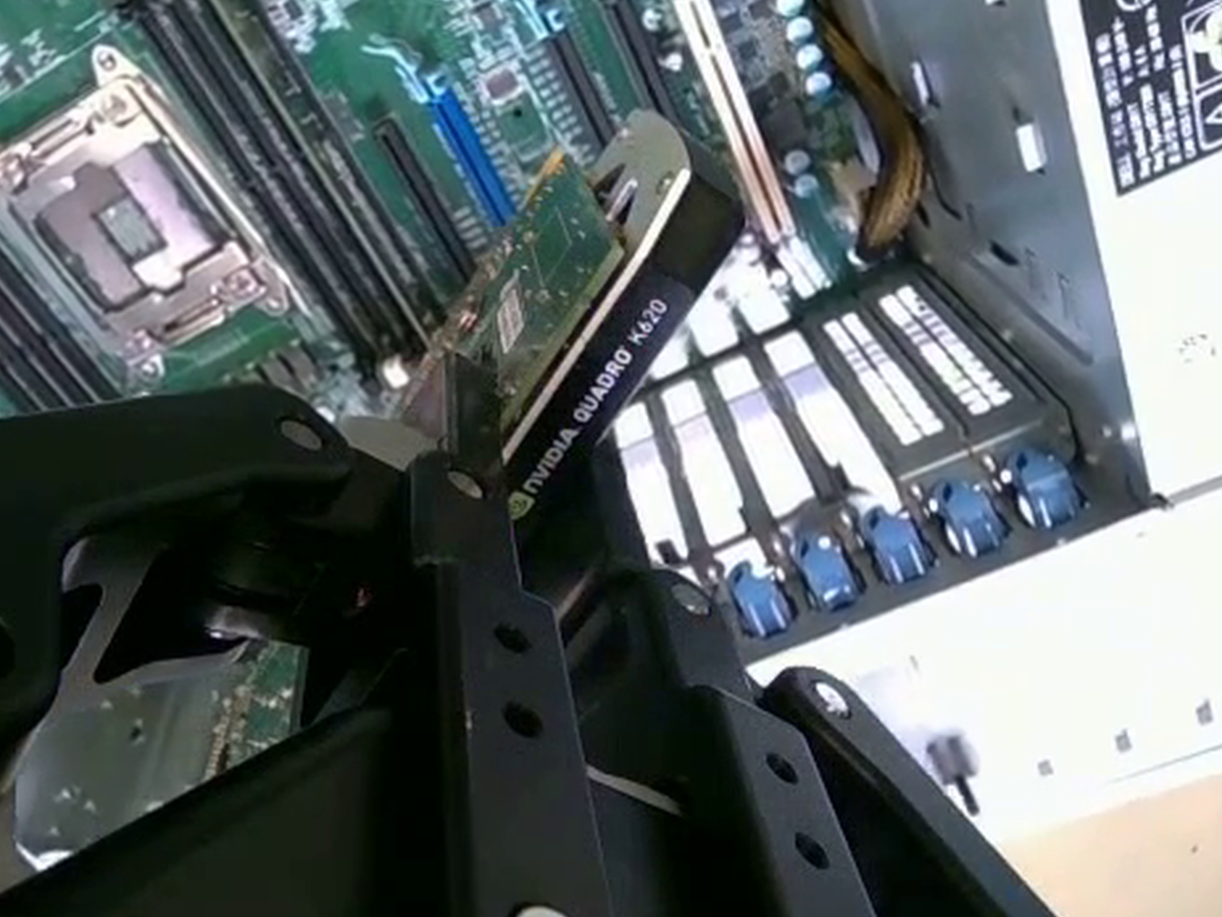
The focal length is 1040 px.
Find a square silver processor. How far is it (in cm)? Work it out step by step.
Location: (106, 196)
Opposite edges: (55, 116), (199, 333)
Size in pixels = √((199 − 55)² + (333 − 116)²) = 260 px
Real size ≈ 8.5 cm
Depth = focal length × real size / size in pixels = 1040 × 8.5 / 260 = 34.0 cm
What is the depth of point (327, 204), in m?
0.350
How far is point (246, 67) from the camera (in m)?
0.327
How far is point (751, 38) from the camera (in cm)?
32.4
